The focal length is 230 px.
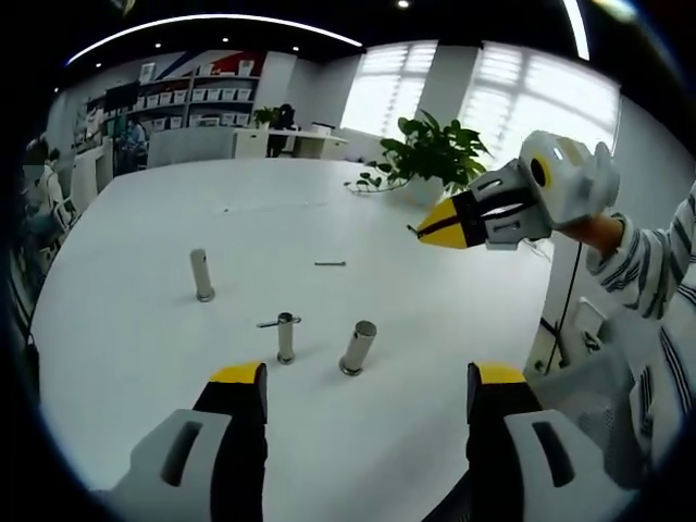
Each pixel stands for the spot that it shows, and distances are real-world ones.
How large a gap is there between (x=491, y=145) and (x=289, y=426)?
2640 mm

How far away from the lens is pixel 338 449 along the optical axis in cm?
15.0

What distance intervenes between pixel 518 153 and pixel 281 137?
340.6 cm

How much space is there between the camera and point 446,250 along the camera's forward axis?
545 millimetres

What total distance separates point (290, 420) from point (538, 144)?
0.299 m

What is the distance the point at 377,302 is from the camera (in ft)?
1.067

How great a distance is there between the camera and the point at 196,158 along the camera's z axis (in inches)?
29.25

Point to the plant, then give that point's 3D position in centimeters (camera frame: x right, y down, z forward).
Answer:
(429, 152), at (21.7, -37.1, 67.5)

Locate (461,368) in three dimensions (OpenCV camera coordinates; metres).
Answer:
(0.127, 0.133, 0.258)

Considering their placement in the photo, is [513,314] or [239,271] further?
[513,314]

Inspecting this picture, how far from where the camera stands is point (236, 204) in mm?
465

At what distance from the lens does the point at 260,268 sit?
1.044ft

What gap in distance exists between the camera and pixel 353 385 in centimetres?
21.0

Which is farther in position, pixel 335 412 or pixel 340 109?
pixel 340 109

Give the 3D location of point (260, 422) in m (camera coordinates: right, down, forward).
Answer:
(-0.041, 0.063, 0.070)

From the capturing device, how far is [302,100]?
415.0 cm

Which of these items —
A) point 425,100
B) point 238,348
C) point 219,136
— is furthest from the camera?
point 425,100

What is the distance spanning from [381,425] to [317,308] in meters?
0.163
